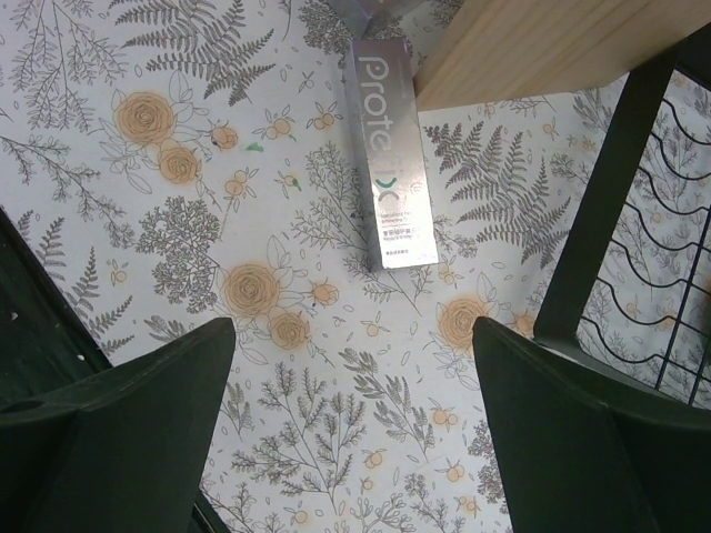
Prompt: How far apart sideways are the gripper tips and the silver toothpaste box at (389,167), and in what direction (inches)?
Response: right: 1.0 inches

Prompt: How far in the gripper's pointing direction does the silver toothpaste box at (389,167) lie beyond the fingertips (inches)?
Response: 6.9 inches

